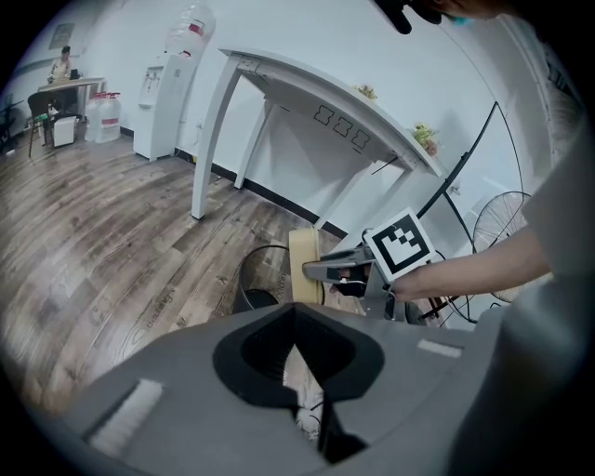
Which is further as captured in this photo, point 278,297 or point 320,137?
point 320,137

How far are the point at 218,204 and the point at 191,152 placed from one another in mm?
689

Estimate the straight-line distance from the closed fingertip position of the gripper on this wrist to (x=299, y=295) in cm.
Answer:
16.1

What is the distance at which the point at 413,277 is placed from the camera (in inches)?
6.36

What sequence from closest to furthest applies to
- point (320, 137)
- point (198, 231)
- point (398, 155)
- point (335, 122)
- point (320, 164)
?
point (398, 155)
point (335, 122)
point (198, 231)
point (320, 137)
point (320, 164)

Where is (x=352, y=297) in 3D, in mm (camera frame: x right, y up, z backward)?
(369, -392, -804)

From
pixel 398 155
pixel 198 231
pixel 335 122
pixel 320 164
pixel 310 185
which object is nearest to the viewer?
pixel 398 155

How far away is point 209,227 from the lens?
2.184 feet

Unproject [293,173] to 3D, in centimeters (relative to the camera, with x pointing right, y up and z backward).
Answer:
(-0.7, 47.0, -101.5)

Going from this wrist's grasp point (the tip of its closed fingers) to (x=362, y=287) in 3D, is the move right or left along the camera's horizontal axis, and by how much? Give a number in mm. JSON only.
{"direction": "right", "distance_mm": 97}

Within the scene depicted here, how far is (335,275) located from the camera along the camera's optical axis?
0.198m

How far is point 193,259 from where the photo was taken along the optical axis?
0.507 metres

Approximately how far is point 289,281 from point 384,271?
579 millimetres

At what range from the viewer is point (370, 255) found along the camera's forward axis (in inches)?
6.63

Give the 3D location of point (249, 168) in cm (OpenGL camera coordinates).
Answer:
(-35.4, 52.7, -102.4)

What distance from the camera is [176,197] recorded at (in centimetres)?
67.5

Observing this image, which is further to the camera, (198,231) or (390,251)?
(198,231)

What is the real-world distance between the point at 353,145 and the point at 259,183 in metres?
0.764

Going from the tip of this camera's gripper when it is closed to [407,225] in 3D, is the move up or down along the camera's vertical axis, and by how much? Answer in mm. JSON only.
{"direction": "up", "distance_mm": 64}

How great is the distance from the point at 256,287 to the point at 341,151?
3.308 ft

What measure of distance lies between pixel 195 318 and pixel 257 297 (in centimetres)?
24.5

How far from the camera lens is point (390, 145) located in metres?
0.372

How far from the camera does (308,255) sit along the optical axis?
25.0 centimetres

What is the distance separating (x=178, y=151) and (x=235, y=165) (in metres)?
0.613

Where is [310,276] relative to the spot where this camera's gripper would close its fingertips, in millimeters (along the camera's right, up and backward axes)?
(19, -17, -121)

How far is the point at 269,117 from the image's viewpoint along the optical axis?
798mm

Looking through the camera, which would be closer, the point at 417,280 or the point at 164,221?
the point at 417,280
